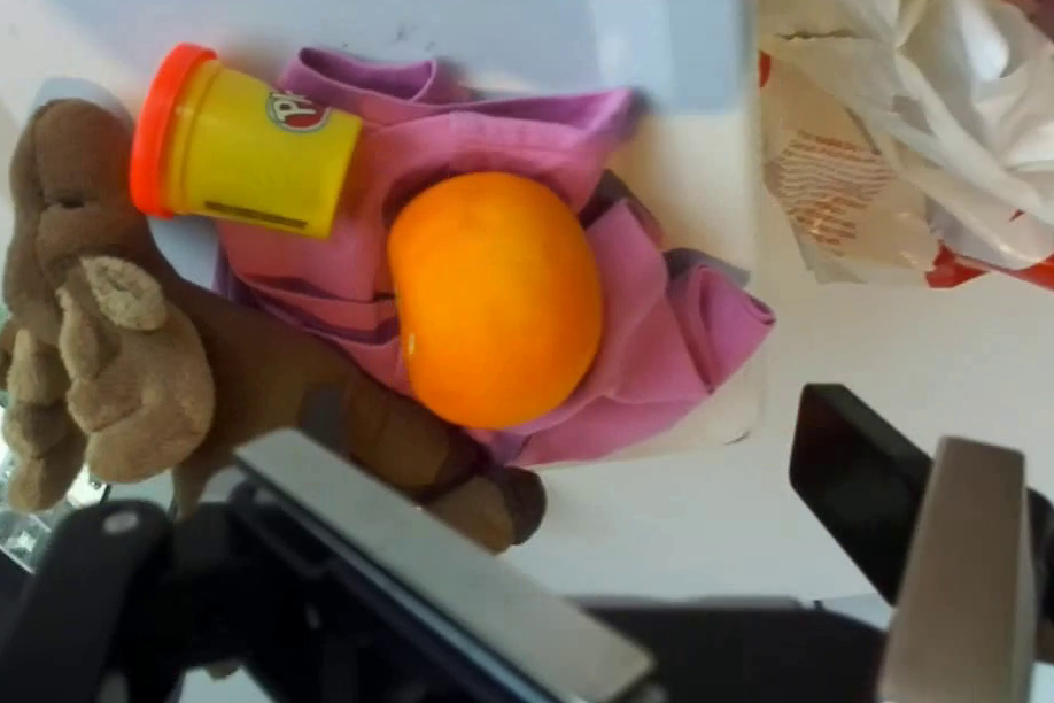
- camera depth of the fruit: 22 cm
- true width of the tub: 4 cm
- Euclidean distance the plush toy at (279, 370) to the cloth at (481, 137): 9 cm
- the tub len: 6 cm
